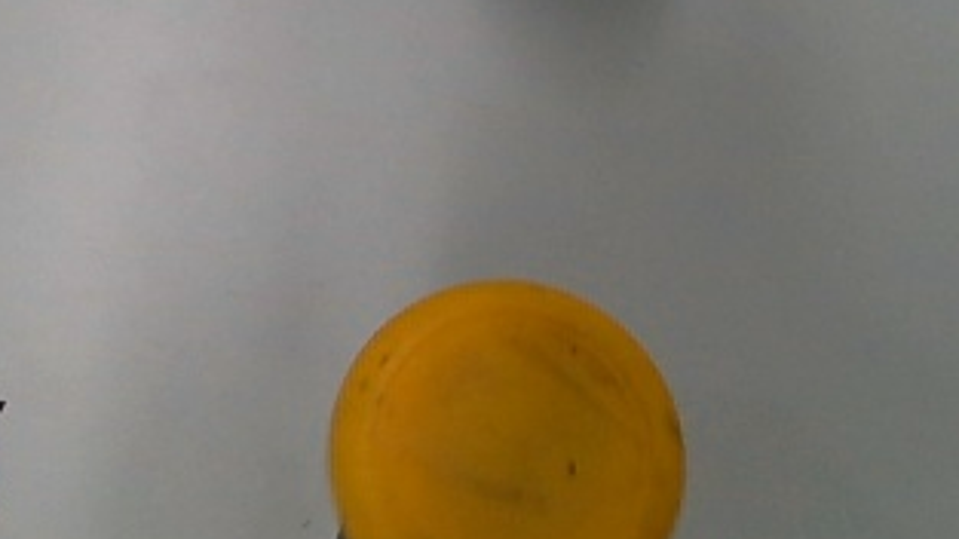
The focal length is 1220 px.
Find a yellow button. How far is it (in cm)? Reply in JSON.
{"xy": [507, 424], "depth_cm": 12.6}
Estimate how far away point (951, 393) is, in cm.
20.2
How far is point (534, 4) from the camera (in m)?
0.227
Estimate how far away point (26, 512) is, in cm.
19.5
